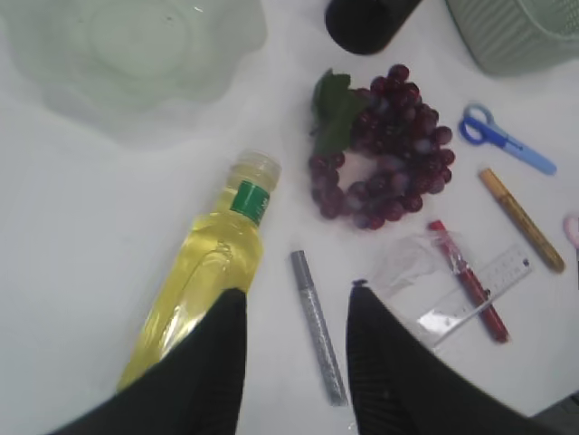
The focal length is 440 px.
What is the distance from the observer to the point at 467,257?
1.447 ft

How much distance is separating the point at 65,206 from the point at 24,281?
6.3 centimetres

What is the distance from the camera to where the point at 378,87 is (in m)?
0.401

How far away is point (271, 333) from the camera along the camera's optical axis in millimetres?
370

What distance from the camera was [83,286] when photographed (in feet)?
1.126

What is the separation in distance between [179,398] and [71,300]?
1.011 feet

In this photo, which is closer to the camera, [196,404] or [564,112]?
[196,404]

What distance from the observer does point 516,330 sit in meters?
0.431

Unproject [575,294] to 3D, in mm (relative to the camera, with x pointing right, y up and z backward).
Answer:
(294, -94, -462)

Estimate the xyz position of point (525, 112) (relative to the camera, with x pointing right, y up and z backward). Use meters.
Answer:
(0.275, 0.106, -0.525)

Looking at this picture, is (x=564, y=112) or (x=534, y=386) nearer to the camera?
(x=534, y=386)

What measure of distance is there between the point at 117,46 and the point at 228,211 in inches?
7.81

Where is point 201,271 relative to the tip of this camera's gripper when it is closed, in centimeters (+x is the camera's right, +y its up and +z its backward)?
(-6.5, -1.7, -19.7)

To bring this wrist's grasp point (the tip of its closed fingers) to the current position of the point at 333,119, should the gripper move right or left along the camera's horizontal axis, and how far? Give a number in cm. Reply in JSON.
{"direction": "right", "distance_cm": 3.5}

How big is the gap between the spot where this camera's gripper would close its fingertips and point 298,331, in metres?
0.266

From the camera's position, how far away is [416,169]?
39.5 centimetres

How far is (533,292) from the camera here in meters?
0.449

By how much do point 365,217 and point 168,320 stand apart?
0.616 ft

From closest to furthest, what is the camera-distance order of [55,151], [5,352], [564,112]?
[5,352], [55,151], [564,112]

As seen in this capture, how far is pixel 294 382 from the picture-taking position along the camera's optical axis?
1.190 ft

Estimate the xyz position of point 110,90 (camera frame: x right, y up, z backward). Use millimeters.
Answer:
(-158, 100, -397)

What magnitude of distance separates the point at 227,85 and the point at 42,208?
19.5 centimetres

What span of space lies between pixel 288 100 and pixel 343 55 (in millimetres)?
88

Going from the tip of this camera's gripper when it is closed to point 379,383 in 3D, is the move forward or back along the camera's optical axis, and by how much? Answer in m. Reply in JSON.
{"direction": "back", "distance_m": 0.034}

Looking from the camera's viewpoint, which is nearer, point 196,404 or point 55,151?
point 196,404

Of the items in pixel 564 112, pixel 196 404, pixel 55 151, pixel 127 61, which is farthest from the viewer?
pixel 564 112

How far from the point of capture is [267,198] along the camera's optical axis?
1.194ft
